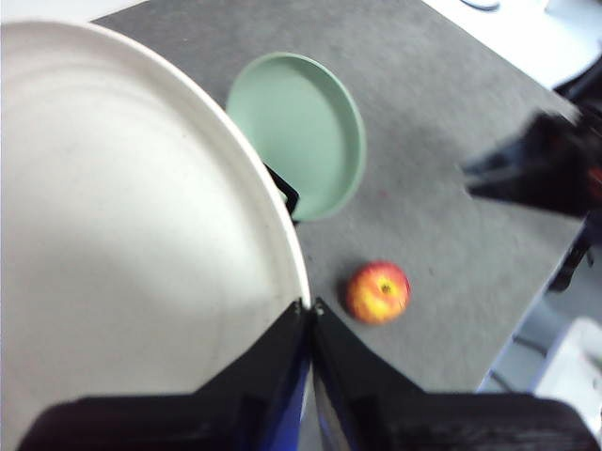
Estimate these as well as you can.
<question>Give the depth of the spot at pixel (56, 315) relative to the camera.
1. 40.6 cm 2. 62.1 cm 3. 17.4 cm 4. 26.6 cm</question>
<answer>3.</answer>
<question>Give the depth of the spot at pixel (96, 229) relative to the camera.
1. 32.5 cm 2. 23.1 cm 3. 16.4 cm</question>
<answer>3.</answer>
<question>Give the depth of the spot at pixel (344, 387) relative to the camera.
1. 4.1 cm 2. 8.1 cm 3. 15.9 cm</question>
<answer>2.</answer>
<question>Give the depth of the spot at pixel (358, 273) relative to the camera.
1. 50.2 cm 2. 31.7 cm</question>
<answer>1.</answer>
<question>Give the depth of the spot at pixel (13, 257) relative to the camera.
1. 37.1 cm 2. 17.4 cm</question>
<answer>2.</answer>
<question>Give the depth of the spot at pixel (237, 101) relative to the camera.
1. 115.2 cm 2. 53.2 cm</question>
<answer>2.</answer>
